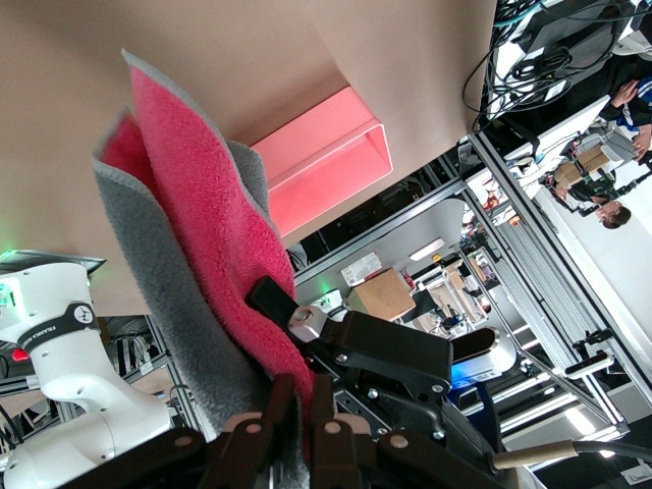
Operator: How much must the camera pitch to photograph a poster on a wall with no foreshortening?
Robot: approximately 14 degrees
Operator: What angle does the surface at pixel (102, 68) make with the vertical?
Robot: approximately 90 degrees
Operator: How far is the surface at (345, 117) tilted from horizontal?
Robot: approximately 83 degrees
